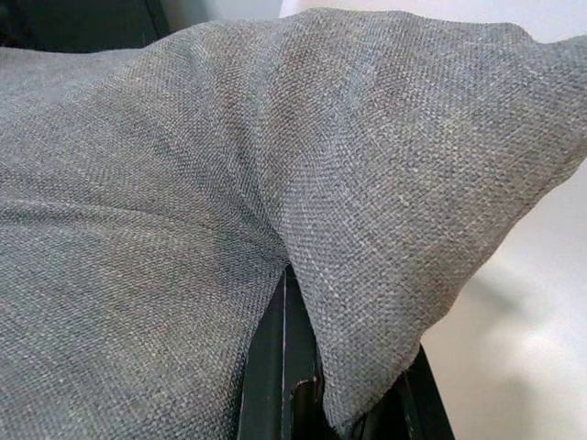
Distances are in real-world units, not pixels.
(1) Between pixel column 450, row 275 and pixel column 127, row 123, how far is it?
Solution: 102 millimeters
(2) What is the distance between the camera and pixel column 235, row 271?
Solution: 101 millimeters
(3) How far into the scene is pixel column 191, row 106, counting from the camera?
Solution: 109 millimeters
